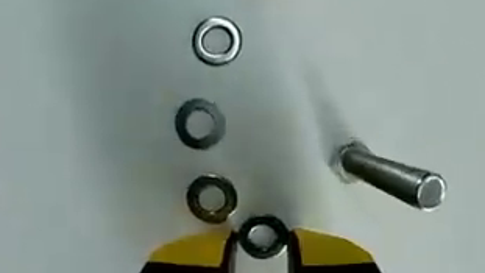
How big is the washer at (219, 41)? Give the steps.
Actual span ≈ 1.8 cm
Opposite edges: (192, 41), (240, 41)
Span in the image = 240 - 192 = 48 px
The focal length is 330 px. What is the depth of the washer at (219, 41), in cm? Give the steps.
Distance = focal length × actual span / span in the image = 330 × 1.8 / 48 = 12.4 cm
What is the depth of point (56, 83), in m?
0.123
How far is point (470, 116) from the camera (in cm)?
12.4
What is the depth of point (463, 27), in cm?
12.7
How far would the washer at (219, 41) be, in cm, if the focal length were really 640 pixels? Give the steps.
Distance = focal length × actual span / span in the image = 640 × 1.8 / 48 = 24.0 cm
